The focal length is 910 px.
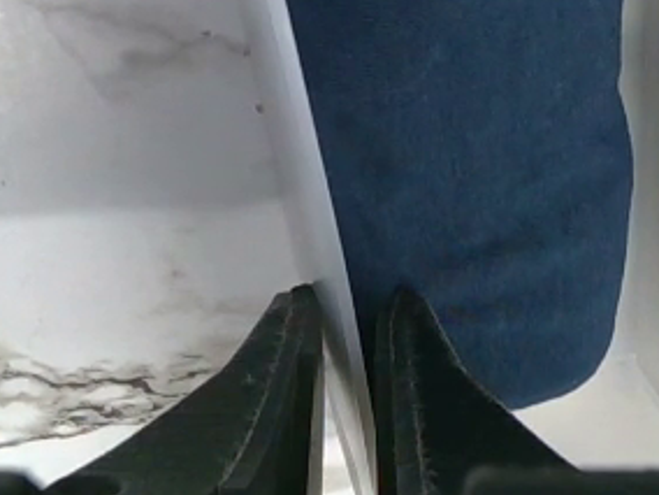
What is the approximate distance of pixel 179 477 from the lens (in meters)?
0.077

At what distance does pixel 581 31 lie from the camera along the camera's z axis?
5.46 inches

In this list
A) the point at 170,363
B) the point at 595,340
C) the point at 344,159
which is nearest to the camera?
the point at 344,159

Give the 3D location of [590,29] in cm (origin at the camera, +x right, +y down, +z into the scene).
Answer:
(4.1, -3.4, 13.9)

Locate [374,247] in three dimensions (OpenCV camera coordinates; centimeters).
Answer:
(0.7, 0.0, 14.6)

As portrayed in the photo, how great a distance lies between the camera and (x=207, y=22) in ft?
0.493

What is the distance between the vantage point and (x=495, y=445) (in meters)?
0.084

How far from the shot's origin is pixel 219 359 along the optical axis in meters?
0.192

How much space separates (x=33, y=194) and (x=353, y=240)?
0.058 meters

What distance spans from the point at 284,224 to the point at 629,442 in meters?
0.121

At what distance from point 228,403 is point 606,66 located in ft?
0.280

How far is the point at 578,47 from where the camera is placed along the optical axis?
0.140 m

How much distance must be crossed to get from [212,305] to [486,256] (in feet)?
0.196

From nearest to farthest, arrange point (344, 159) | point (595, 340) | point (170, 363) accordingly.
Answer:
1. point (344, 159)
2. point (595, 340)
3. point (170, 363)

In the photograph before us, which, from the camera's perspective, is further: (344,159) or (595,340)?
(595,340)

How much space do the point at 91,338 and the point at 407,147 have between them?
0.259ft

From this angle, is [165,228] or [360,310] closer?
[360,310]

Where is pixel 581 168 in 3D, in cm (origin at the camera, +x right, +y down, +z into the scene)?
(4.2, -1.3, 14.9)

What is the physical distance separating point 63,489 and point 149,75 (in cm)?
9.3

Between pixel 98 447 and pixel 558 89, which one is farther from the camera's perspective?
pixel 98 447

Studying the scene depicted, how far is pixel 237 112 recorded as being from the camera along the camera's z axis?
6.33 inches

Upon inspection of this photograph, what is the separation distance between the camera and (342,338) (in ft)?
0.461

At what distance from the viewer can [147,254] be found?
0.173 metres
